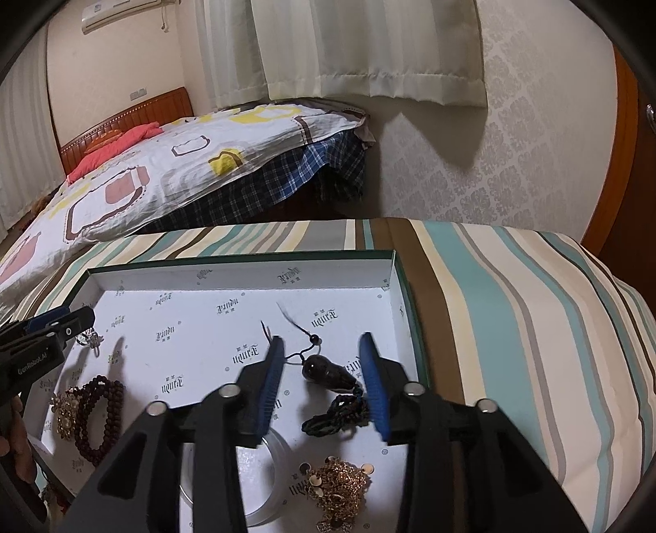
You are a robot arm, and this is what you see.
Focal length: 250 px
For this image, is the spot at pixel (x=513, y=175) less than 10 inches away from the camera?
No.
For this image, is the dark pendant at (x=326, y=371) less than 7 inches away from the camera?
Yes.
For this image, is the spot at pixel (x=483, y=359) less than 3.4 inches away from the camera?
No.
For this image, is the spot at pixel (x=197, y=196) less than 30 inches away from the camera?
Yes.
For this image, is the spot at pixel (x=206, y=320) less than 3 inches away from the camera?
No.
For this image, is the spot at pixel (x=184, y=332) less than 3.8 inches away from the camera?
No.
